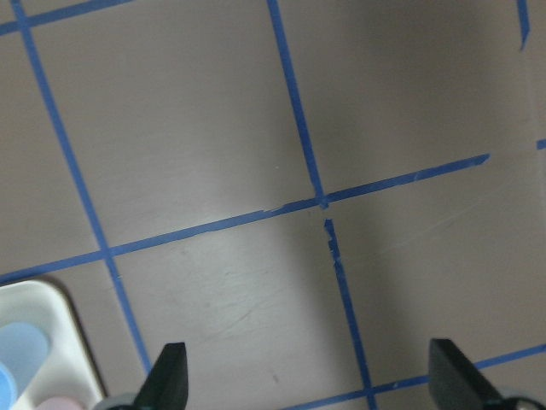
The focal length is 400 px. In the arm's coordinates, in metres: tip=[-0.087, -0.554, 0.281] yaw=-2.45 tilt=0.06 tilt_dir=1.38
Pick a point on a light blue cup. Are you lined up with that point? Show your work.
Light blue cup: at (23, 343)
Where the gripper would land: (299, 219)
Gap right in the image ≈ -0.311 m
Gap up in the image ≈ -0.132 m
Image right, in the arm's axes = (cos(yaw), sin(yaw)) = (cos(-2.45), sin(-2.45)) = (-0.770, -0.638)
Image up, in the arm's axes = (-sin(yaw), cos(yaw)) = (0.638, -0.770)
Move = gap right · image right + gap up · image up = -0.311 · (-0.770, -0.638) + (-0.132) · (0.638, -0.770) = (0.155, 0.300) m
Target = tip + move = (-0.087, -0.554) + (0.155, 0.300) = (0.068, -0.254) m
Length of the move = √(0.155² + 0.300²) = 0.338 m
Lined up (within 0.02 m)? 0.338 ≥ 0.02, so no
